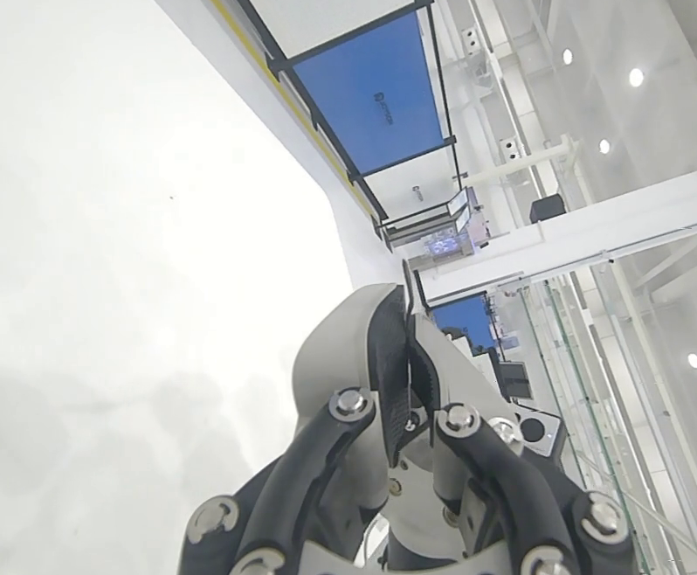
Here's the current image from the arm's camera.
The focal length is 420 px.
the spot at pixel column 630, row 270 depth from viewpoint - 13.1 ft.
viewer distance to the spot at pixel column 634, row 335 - 13.1 ft.
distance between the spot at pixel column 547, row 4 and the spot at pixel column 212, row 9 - 14.0 ft.
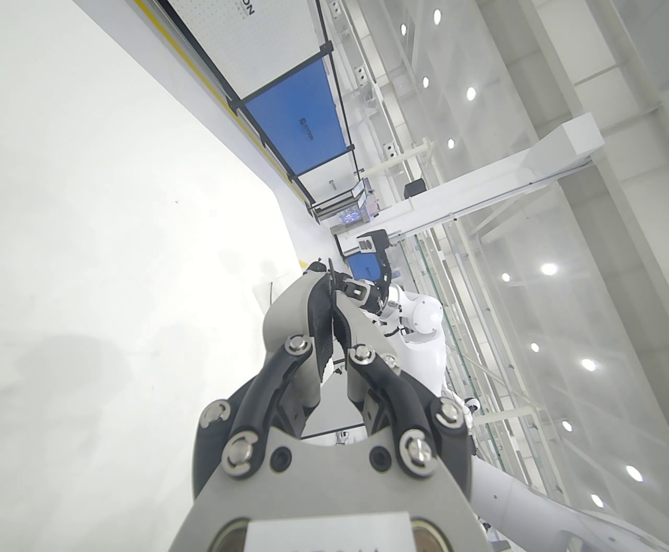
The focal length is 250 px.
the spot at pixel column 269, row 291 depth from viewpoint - 1.6 ft.
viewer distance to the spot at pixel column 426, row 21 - 11.2 ft.
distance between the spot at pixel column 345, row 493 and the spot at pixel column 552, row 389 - 16.8 ft.
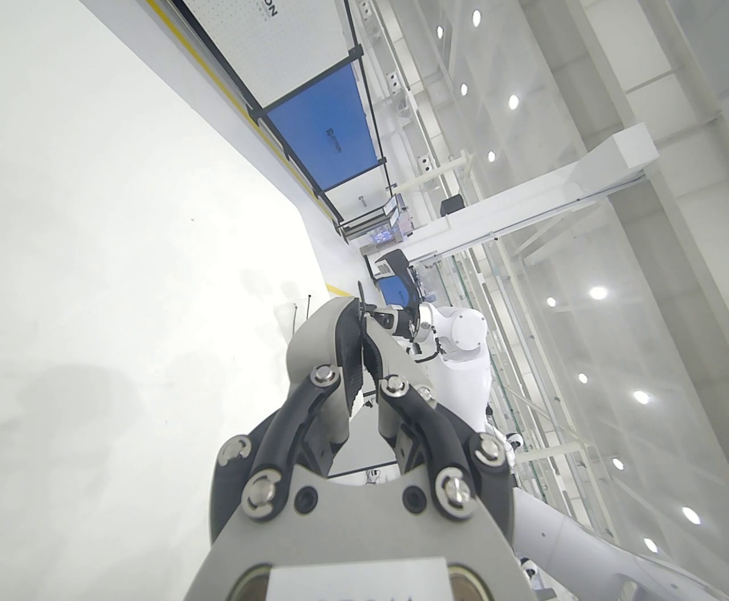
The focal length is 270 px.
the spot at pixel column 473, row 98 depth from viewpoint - 12.5 ft.
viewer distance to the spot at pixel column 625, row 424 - 10.5 ft.
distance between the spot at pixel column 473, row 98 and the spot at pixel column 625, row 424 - 16.4 ft.
